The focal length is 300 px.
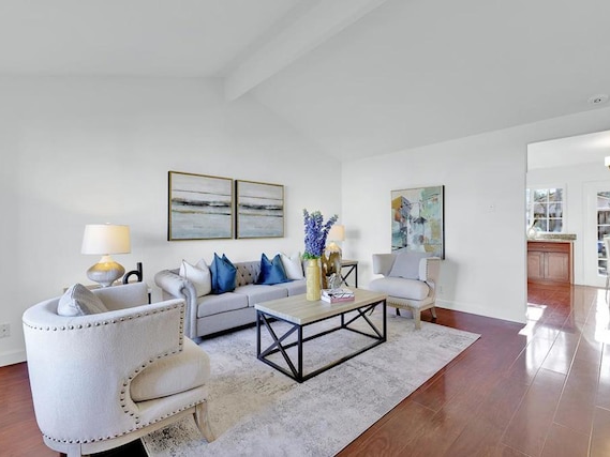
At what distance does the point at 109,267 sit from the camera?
9.00 ft

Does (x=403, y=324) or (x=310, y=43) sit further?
(x=403, y=324)

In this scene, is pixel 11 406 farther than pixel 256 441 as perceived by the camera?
Yes

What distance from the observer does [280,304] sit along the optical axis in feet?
9.15

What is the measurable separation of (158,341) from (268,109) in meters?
4.08

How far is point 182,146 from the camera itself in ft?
12.3

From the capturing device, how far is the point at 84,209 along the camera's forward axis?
119 inches

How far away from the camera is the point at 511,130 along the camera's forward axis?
13.1ft

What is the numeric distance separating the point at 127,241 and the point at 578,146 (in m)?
6.16

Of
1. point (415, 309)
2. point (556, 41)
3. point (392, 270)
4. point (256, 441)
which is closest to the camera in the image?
point (256, 441)

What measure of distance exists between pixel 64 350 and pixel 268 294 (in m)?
2.36

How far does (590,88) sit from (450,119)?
4.37ft

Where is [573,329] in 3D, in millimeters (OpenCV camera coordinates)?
(3088, 1164, 3606)

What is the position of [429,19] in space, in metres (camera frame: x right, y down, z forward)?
(1.12, -1.89, 2.78)

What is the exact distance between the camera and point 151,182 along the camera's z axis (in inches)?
138

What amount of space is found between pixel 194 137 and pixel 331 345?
3003 millimetres

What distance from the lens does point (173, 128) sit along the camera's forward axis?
12.0 ft

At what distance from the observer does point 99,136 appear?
10.2 ft

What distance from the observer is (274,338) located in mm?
2600

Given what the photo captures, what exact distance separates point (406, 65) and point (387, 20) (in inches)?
24.2

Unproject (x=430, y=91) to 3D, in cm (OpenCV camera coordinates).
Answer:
(149, -164, 368)

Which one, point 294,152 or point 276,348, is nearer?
point 276,348

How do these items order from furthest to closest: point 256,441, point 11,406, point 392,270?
point 392,270 → point 11,406 → point 256,441
